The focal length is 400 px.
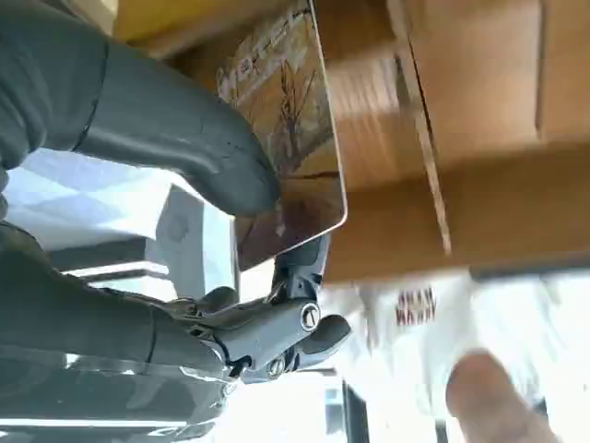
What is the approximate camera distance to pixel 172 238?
134.7 cm

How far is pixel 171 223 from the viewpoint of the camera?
1362 mm

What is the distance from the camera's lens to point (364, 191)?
24.4cm

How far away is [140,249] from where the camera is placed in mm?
3074

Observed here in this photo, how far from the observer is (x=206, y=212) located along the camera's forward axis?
1.354m

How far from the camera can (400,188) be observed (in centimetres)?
23.7

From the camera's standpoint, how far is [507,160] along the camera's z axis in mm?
217

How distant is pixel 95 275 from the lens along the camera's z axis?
10.244ft

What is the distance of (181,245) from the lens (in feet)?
4.361
